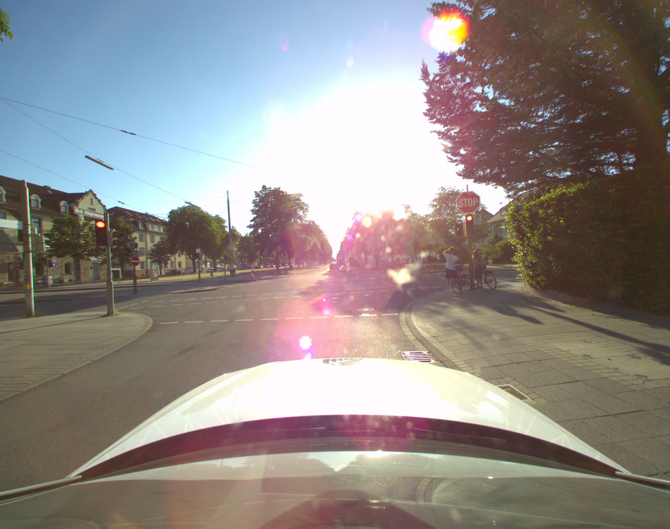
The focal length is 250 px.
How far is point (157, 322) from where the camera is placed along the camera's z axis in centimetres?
716

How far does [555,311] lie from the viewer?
18.9ft

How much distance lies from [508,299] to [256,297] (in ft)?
32.7

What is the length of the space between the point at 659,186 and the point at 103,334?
1182cm

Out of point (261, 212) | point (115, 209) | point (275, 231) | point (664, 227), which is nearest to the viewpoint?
point (664, 227)

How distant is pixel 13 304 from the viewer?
13400 millimetres

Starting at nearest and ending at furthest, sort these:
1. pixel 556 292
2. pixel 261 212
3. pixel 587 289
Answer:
1. pixel 587 289
2. pixel 556 292
3. pixel 261 212

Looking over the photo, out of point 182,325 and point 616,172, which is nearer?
point 616,172

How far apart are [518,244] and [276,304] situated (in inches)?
340

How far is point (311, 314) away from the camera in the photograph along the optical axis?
7572mm

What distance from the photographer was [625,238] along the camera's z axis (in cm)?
500

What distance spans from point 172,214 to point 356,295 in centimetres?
5807

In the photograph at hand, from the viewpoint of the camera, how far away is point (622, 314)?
5.12m

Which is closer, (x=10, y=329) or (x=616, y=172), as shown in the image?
(x=616, y=172)

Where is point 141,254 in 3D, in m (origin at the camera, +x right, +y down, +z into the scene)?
(-12.32, -0.54, 15.55)

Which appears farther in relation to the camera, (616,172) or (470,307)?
(470,307)

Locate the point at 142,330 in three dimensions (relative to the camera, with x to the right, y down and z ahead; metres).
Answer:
(-4.73, 1.61, 6.01)

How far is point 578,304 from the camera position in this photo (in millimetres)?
6281

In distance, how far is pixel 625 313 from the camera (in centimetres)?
512

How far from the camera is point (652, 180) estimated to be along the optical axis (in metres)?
4.42

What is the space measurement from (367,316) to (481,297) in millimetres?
4274

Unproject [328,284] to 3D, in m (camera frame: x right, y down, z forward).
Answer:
(-0.73, 1.35, 15.88)

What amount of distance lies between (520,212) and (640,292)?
3848 millimetres
